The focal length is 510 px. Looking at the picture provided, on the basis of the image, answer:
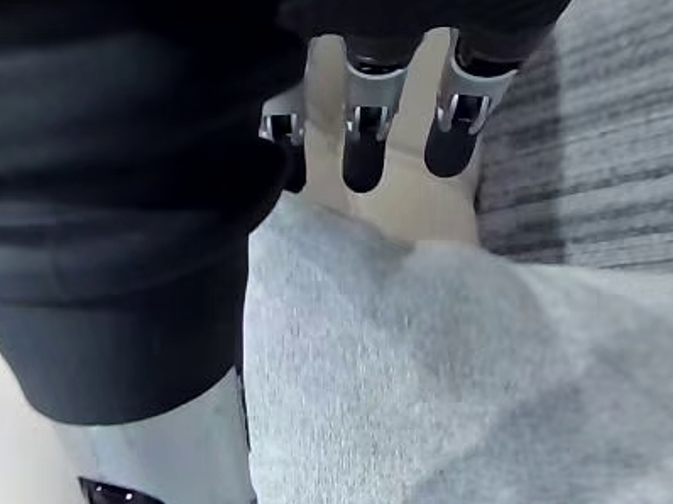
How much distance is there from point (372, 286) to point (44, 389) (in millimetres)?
96

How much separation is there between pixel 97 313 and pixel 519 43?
0.10 meters

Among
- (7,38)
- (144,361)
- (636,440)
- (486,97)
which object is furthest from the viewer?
(486,97)

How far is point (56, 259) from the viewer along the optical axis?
0.05 metres

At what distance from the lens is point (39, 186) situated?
0.155ft

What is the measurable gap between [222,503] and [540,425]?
80mm

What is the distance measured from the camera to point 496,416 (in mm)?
123

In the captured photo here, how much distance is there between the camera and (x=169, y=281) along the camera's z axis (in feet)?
0.18

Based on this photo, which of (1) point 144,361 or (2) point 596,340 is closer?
(1) point 144,361

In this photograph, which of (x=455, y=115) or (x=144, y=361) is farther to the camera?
(x=455, y=115)

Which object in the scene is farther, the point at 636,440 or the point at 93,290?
the point at 636,440

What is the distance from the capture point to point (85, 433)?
6.2cm

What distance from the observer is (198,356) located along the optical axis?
0.210 feet

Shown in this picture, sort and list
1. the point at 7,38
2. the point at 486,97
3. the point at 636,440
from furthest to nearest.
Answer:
the point at 486,97 → the point at 636,440 → the point at 7,38

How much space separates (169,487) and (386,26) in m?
0.07

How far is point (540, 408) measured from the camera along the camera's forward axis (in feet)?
0.40

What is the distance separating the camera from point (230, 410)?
72mm

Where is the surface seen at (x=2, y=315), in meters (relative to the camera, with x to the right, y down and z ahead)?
(-0.038, 0.007, 0.054)

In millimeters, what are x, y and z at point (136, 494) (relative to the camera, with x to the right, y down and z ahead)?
(-27, 33, 66)

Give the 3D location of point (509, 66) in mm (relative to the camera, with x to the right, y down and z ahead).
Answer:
(44, -47, 140)

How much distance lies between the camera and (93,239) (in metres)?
0.05

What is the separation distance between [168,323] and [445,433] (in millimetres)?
86
